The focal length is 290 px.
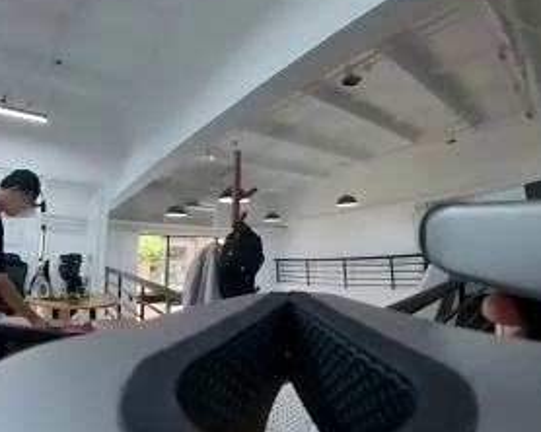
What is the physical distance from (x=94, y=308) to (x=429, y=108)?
18.458 feet

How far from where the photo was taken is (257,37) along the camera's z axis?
1.532 meters

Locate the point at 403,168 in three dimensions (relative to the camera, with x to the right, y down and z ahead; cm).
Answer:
(298.2, -99.5, 612.5)

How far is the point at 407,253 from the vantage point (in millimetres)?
5923

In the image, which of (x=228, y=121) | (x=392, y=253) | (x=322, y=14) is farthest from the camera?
(x=392, y=253)

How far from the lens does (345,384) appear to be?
87 mm

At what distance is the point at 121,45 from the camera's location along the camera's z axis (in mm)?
2994

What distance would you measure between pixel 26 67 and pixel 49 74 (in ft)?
1.181

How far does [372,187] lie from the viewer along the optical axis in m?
6.540

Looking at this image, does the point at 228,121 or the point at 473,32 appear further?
the point at 473,32

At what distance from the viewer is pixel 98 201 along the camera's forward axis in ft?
15.617

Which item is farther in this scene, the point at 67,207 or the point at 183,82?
the point at 67,207

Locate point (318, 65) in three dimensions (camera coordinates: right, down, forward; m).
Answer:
(0.224, -0.706, 1.244)

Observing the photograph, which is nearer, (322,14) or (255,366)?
(255,366)

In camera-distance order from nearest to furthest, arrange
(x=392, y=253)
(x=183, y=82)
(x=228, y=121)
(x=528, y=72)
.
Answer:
1. (x=228, y=121)
2. (x=183, y=82)
3. (x=528, y=72)
4. (x=392, y=253)

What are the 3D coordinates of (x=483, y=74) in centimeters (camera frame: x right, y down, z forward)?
(313.5, -193.8, 333.1)

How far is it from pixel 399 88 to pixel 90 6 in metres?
4.212

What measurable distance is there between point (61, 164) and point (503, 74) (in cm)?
718.8

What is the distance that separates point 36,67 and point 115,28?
163.9 centimetres

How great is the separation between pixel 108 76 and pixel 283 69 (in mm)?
3527

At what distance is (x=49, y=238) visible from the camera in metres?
4.170

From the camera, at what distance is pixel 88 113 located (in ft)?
14.813

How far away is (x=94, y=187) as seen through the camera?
15.676 ft
